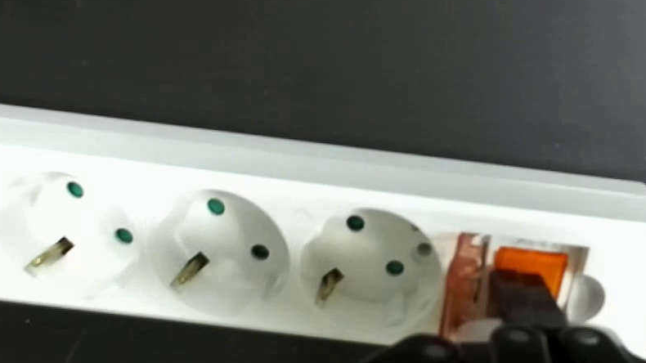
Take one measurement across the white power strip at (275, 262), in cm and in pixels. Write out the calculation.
Physical size ≈ 5.9 cm
Endpoints: (267, 330), (290, 141)
Size in pixels = √((290 - 267)² + (330 - 141)²) = 190 px
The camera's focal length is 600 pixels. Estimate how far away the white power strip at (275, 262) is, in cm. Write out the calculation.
Distance = focal length × physical size / size in pixels = 600 × 5.9 / 190 = 18.6 cm
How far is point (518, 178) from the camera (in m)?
0.18
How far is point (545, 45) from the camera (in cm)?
18.3
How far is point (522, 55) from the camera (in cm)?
18.4
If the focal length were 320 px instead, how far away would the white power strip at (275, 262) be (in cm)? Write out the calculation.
Distance = focal length × physical size / size in pixels = 320 × 5.9 / 190 = 9.9 cm
